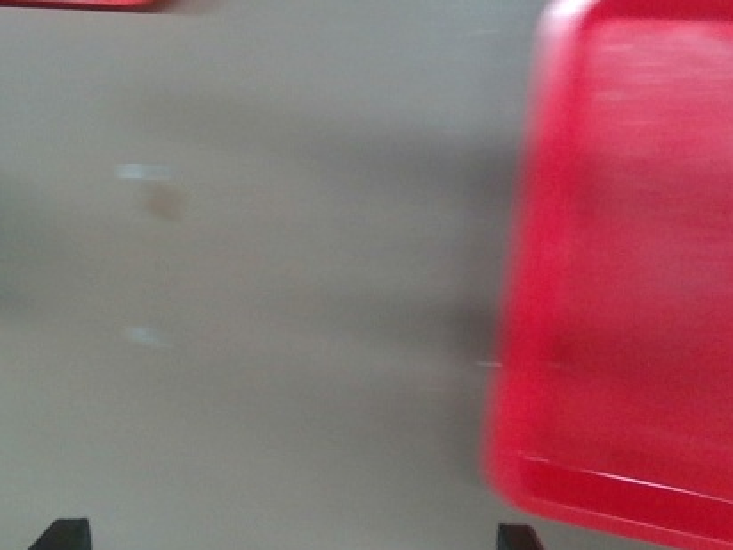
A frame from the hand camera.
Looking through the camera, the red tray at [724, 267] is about 16 inches away.
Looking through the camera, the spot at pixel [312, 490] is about 21 inches away.
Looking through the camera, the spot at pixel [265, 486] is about 22 inches away.
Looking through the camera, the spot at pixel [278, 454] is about 21 inches away.
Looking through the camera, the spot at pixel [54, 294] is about 22 inches away.
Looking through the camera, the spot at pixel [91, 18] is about 19 inches away.
